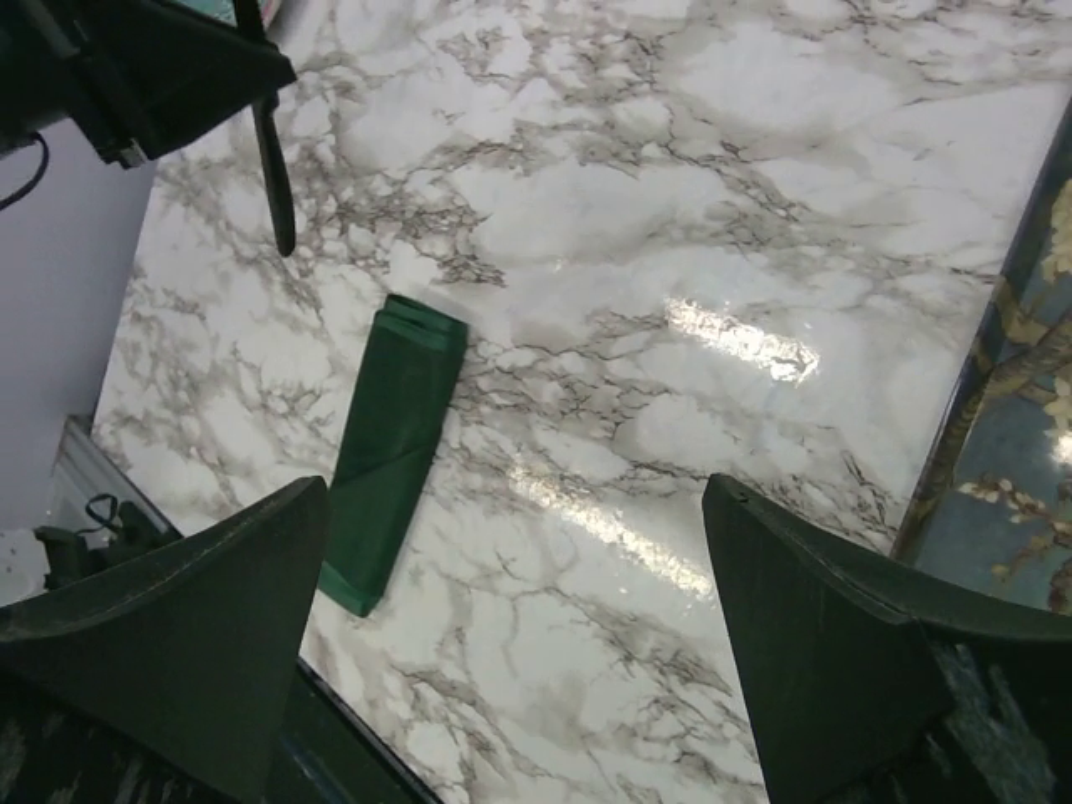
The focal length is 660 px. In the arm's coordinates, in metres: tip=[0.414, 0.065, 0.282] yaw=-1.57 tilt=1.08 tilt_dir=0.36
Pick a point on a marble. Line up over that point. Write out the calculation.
Marble: pixel (716, 226)
Spot straight below the gripper: (782, 477)
Gap right in the picture ≈ -0.032 m
Gap up in the picture ≈ 0.152 m
Picture right, in the arm's axes = (cos(yaw), sin(yaw)) = (cos(-1.57), sin(-1.57)) = (0.001, -1.000)
Picture up, in the arm's axes = (-sin(yaw), cos(yaw)) = (1.000, 0.001)
Move = gap right × picture right + gap up × picture up = -0.032 × (0.001, -1.000) + 0.152 × (1.000, 0.001) = (0.152, 0.032) m
Goal = tip + move = (0.414, 0.065) + (0.152, 0.032) = (0.566, 0.097) m
Distance to move = √(0.152² + 0.032²) = 0.155 m
Lined up already (within 0.02 m)? 0.155 ≥ 0.02, so no
